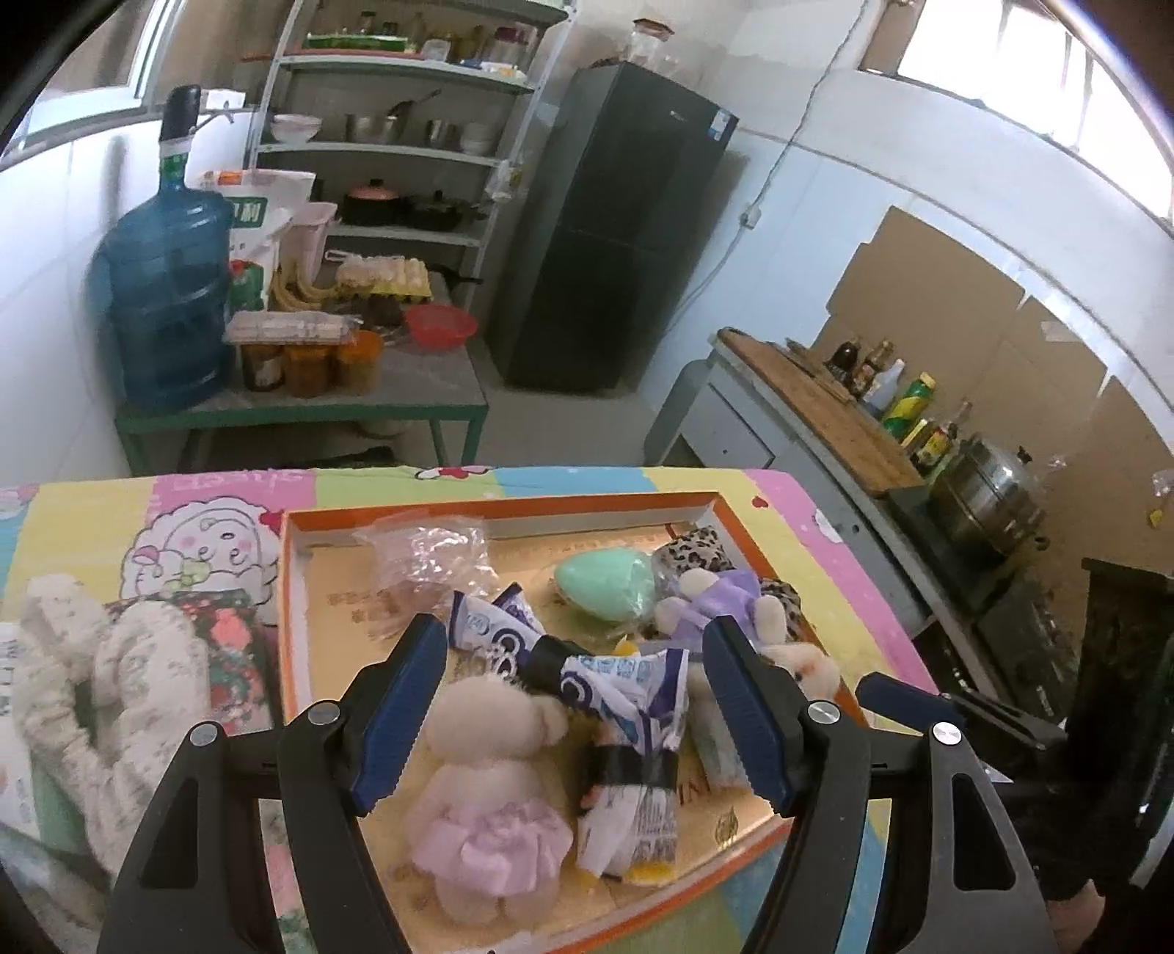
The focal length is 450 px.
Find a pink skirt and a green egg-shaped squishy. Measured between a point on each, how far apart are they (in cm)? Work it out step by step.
Pink skirt: at (491, 847), depth ≈ 12.5 cm
Green egg-shaped squishy: at (606, 584), depth ≈ 23.3 cm
Offset in the image plane ≈ 9.2 cm
Depth offset = 23.3 − 12.5 = 10.8 cm
Distance = √(offset in the image plane² + depth offset²) = √(9.2² + 10.8²) = 14.2 cm
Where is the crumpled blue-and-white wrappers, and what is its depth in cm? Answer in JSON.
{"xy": [624, 704], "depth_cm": 16.0}
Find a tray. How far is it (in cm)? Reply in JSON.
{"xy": [294, 586], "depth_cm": 19.2}
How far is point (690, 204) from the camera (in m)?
1.54
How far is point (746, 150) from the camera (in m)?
1.44
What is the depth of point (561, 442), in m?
1.79
